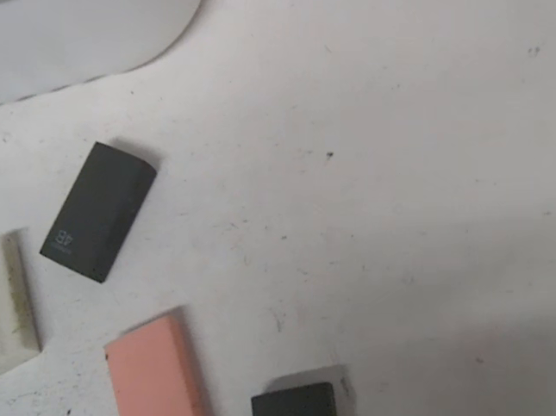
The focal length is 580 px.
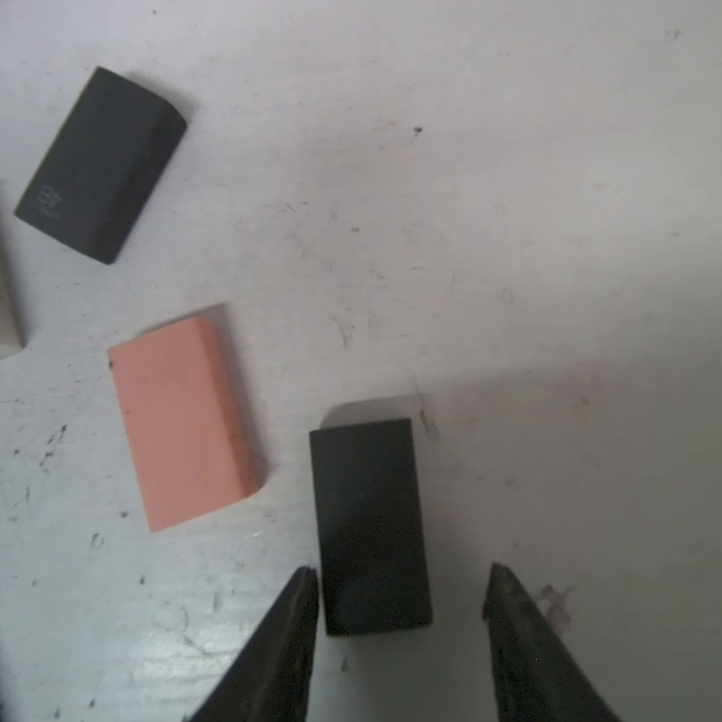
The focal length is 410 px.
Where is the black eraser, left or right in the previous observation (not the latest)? Left
